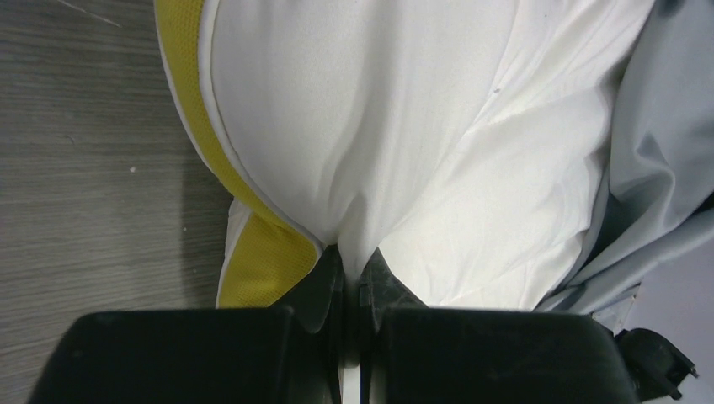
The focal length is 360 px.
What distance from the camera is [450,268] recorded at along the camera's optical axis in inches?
11.60

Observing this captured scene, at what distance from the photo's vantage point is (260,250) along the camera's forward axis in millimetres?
152

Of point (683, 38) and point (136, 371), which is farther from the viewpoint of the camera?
point (683, 38)

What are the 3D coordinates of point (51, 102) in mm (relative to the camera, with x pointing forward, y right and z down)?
(167, -141, -47)

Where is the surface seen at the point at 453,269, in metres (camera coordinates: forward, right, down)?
(0.297, 0.079, 0.053)

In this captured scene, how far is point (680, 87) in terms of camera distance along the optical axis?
0.375 meters

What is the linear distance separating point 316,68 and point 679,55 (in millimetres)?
414

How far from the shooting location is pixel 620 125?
1.256ft

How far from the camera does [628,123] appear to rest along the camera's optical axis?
1.242 feet

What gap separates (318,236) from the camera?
133 mm

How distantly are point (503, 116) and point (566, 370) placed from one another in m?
0.297

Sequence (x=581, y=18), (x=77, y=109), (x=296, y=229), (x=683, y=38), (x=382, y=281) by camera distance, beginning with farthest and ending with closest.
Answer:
(x=683, y=38), (x=581, y=18), (x=77, y=109), (x=296, y=229), (x=382, y=281)

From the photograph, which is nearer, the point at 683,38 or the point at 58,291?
the point at 58,291

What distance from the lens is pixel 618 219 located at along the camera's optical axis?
450mm

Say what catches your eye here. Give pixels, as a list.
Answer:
- white pillow (378, 135)

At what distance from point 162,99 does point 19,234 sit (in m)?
0.096

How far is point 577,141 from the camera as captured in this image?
14.23 inches

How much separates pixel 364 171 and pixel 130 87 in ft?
0.433
